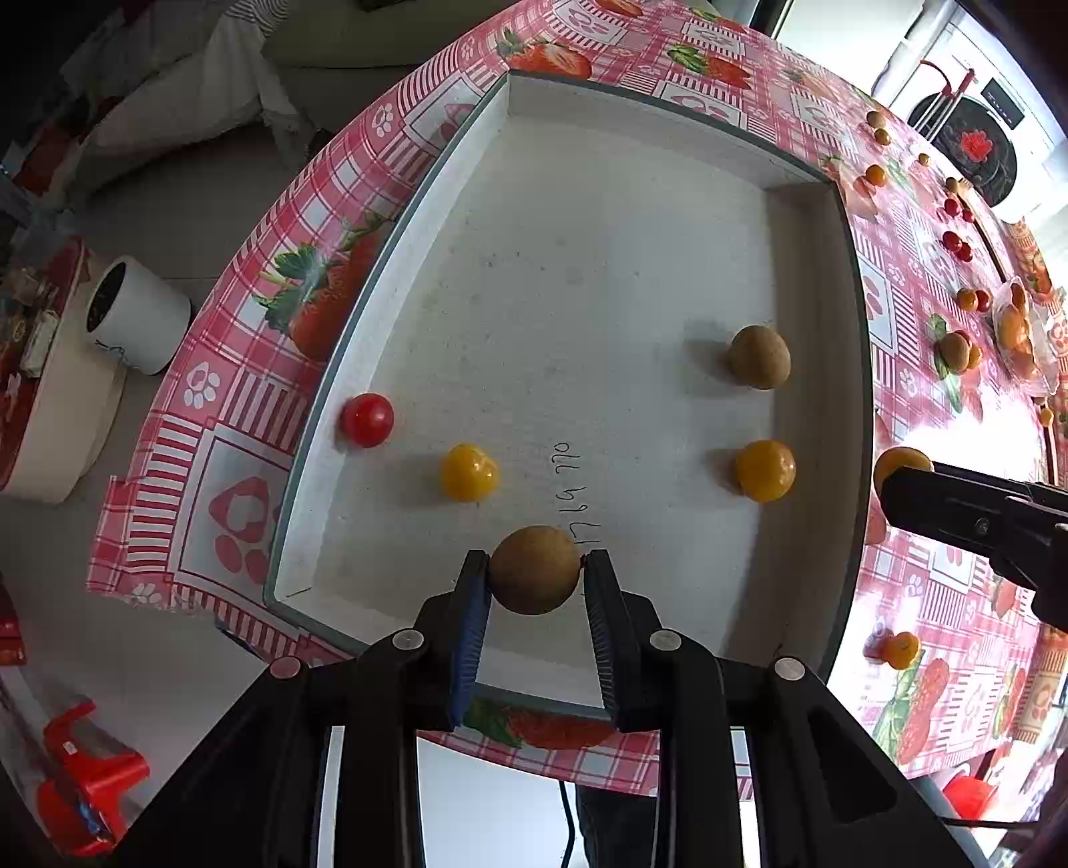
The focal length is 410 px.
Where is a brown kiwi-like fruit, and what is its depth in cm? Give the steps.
Position in the image: (535, 561)
Endpoints: (488, 570), (579, 570)
Size in the image = 579 - 488 = 91 px
Physical size ≈ 2.5 cm
Depth = focal length * physical size / size in the image = 410 * 2.5 / 91 = 11.3 cm
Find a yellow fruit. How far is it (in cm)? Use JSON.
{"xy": [765, 468], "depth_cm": 13.9}
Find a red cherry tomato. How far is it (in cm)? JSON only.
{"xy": [365, 414], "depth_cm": 14.0}
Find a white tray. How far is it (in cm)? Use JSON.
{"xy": [554, 296], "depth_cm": 16.8}
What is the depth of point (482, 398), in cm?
15.9
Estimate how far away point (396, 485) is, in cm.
15.2
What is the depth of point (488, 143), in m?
0.185
